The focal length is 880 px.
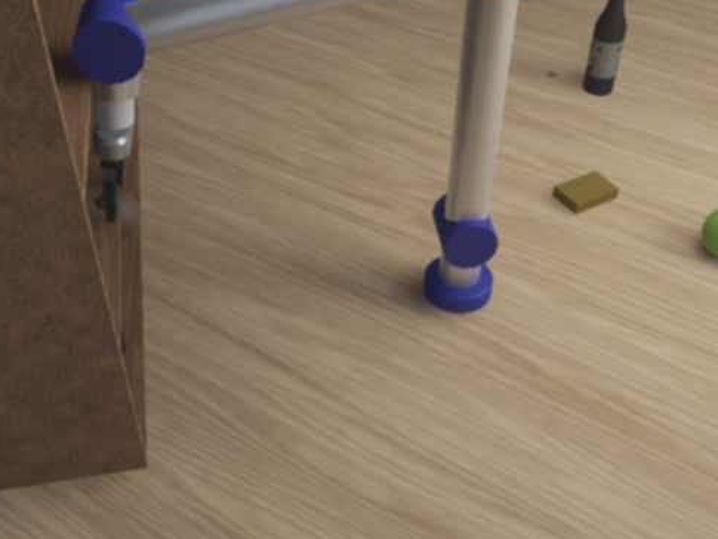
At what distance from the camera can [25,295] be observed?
866 millimetres

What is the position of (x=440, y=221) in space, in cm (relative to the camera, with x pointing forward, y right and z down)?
(123.2, 11.4, -6.8)

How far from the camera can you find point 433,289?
4.213ft

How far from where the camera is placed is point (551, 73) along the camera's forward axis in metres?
1.814

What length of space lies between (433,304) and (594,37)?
722 millimetres

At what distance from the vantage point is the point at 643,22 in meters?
1.991

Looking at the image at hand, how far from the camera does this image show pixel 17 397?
3.144ft

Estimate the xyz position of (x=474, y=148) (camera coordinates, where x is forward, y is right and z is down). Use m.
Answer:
(1.118, 0.147, -0.154)

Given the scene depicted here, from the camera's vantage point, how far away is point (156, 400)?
1.164 metres

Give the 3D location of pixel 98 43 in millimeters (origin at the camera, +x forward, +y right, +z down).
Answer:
(934, -281, -244)

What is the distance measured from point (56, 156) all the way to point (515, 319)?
0.738 metres

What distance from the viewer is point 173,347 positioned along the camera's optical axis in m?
1.235

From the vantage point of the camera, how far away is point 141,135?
1631 mm

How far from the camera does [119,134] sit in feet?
3.395

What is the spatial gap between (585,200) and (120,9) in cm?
83.8
